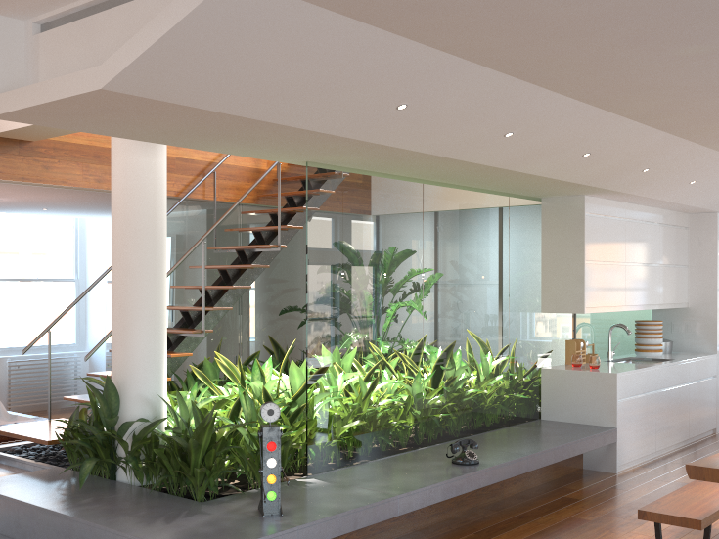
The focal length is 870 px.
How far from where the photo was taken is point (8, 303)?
402 inches

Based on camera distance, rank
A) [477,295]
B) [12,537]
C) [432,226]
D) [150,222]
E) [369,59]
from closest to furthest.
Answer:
[369,59] → [12,537] → [150,222] → [432,226] → [477,295]

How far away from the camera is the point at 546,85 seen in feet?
14.4

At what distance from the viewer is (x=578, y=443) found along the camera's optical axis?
6453mm

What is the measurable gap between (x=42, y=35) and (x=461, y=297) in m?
3.67

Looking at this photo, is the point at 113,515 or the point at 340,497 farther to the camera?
the point at 340,497

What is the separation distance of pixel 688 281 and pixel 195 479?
249 inches

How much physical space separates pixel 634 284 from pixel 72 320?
22.3 feet

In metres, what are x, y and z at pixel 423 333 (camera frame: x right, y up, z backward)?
(0.45, -0.45, -6.11)

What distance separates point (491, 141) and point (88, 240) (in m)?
7.27

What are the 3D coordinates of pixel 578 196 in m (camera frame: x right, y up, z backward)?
(1.82, 0.61, -7.24)

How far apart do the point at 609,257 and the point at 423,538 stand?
3.45 meters

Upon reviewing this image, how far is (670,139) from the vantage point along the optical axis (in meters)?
5.93

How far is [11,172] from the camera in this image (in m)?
6.21

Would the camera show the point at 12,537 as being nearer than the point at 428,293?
Yes

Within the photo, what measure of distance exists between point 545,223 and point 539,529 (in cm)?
291

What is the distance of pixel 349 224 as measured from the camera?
5.50 m

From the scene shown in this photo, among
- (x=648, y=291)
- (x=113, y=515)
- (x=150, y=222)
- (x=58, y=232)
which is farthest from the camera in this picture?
(x=58, y=232)

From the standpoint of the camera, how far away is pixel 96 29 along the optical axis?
3527mm

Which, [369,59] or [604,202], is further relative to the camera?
[604,202]

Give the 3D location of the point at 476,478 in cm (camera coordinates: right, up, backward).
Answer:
(73, -130, -536)

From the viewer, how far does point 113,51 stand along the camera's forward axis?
3448mm

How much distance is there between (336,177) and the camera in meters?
5.41
